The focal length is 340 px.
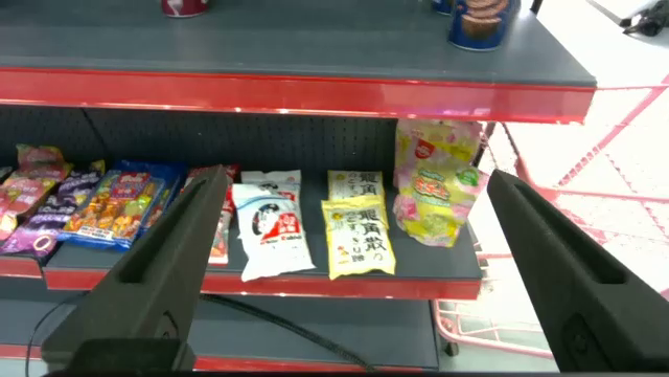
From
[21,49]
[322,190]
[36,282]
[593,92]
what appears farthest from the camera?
[36,282]

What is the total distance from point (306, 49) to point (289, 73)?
0.061 metres

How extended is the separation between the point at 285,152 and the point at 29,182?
57.4 centimetres

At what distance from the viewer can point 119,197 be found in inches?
28.63

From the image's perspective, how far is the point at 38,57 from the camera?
0.383m

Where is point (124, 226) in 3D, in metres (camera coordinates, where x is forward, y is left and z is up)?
(0.681, 0.407, -0.062)

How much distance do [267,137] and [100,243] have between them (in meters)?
0.385

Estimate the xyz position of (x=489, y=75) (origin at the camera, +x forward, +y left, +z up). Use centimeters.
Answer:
(34.9, -16.0, 12.1)

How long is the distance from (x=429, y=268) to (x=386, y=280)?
86mm

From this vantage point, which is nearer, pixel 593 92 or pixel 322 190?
pixel 593 92

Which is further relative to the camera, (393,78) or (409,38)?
(409,38)

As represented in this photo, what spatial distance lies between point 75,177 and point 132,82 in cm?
58.0

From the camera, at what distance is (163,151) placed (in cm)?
80.4

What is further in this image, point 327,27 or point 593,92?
point 327,27

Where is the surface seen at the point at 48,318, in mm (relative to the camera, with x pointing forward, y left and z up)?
(970, 791, -345)

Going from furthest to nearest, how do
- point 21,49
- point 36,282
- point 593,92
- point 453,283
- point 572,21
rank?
point 572,21
point 36,282
point 453,283
point 21,49
point 593,92

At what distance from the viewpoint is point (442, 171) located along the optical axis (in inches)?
23.75

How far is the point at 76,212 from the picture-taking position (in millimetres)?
705

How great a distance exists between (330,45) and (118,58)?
0.235 m

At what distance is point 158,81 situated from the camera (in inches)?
14.24

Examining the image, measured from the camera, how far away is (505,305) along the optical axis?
3.693 feet

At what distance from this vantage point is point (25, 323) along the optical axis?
97.5cm

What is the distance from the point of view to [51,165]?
2.689 feet
